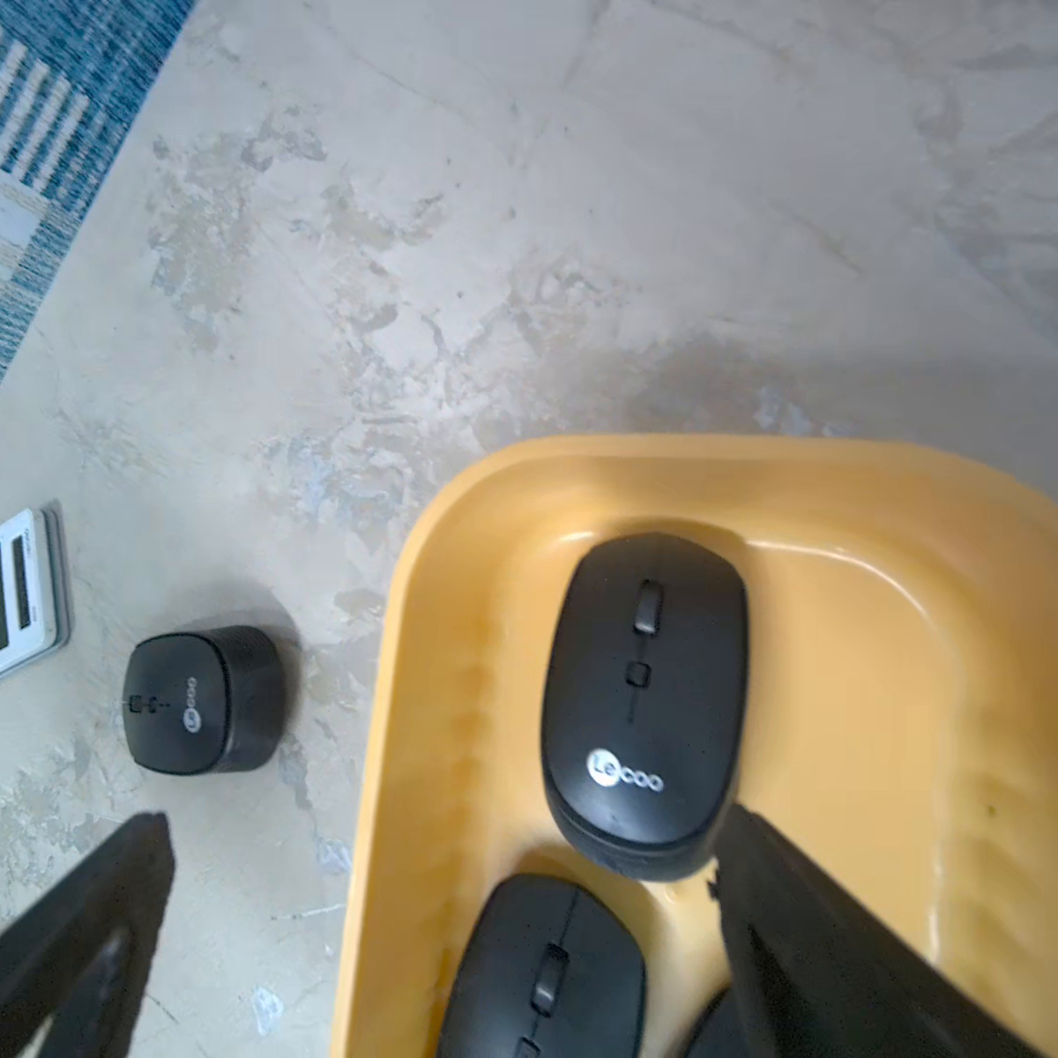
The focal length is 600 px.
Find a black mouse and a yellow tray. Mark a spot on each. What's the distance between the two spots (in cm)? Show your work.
Black mouse: pixel (642, 718), depth ≈ 17.5 cm
Yellow tray: pixel (965, 747), depth ≈ 16.4 cm
Offset in the image plane ≈ 8.6 cm
Depth offset = 17.5 − 16.4 = 1.1 cm
Distance = √(offset in the image plane² + depth offset²) = √(8.6² + 1.1²) = 8.7 cm
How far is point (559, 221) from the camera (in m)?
0.244
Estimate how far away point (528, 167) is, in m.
0.253
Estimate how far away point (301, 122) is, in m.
0.311
